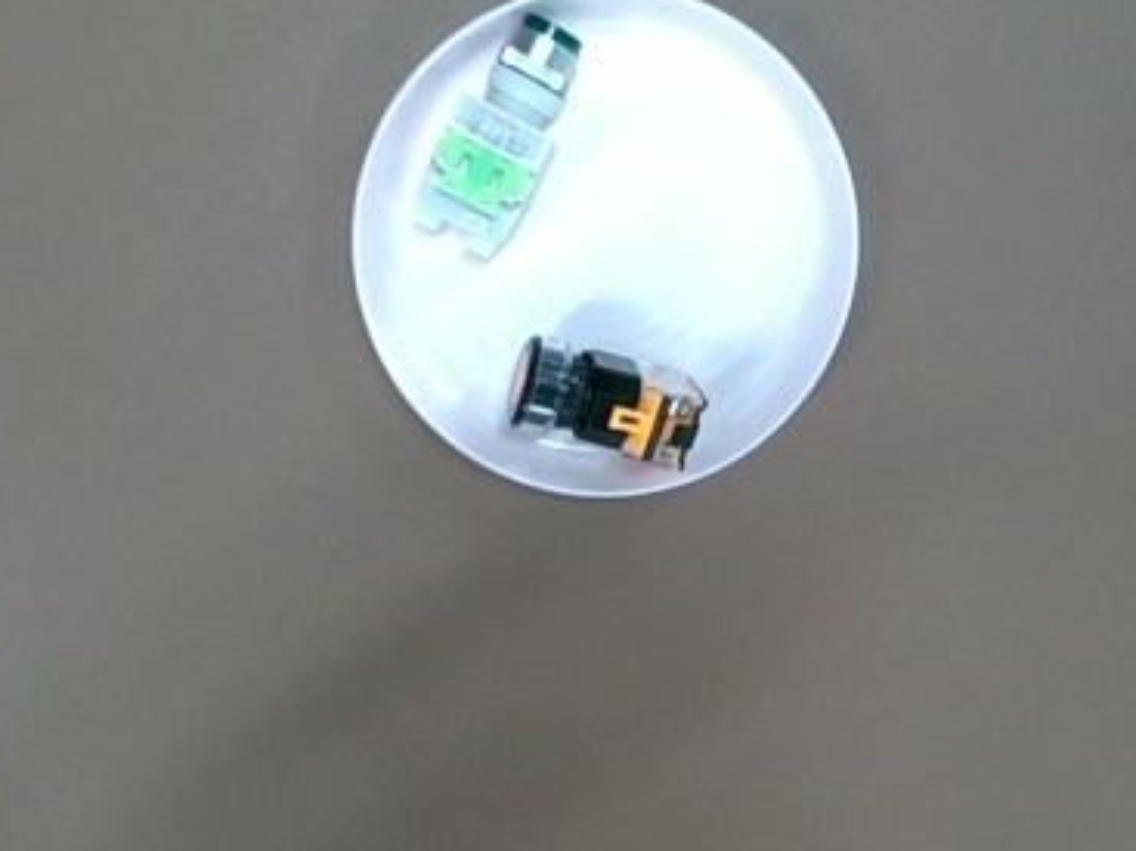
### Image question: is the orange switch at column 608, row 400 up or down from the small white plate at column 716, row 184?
Down.

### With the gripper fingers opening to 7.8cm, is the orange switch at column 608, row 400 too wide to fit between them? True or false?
False.

